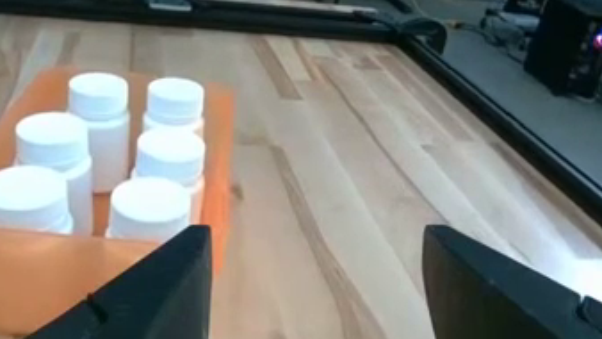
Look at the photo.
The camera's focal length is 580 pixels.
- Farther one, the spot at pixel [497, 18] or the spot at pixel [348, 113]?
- The spot at pixel [497, 18].
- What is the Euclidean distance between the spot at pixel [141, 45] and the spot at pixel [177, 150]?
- 386mm.
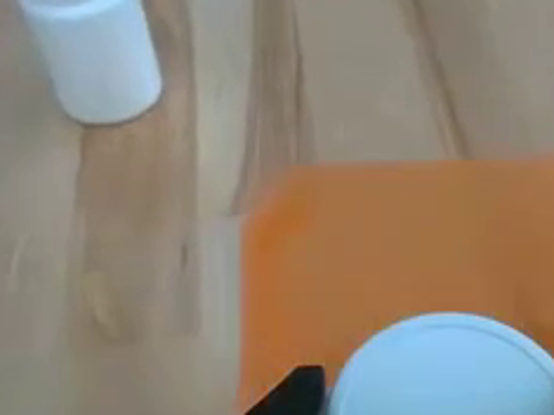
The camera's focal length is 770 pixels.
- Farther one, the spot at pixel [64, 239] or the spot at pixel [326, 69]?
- The spot at pixel [326, 69].
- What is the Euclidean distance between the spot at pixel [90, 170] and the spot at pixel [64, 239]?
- 32mm.
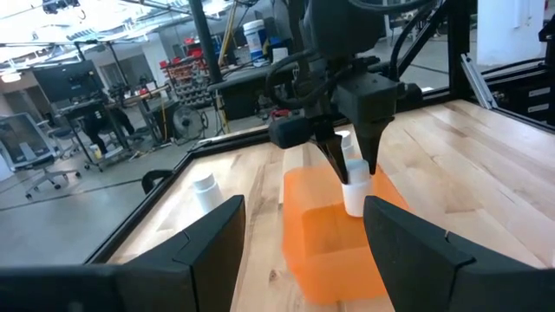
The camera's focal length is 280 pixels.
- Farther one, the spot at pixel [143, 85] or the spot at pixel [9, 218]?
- The spot at pixel [143, 85].
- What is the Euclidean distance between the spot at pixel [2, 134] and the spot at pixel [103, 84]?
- 1396mm.
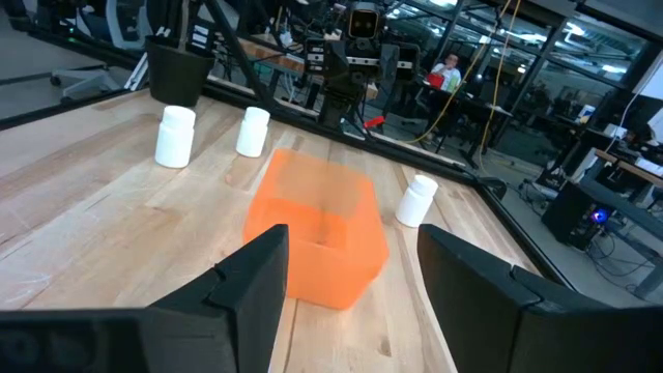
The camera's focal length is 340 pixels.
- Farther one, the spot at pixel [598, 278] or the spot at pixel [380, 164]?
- The spot at pixel [598, 278].
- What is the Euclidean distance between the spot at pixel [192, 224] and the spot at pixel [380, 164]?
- 449mm.
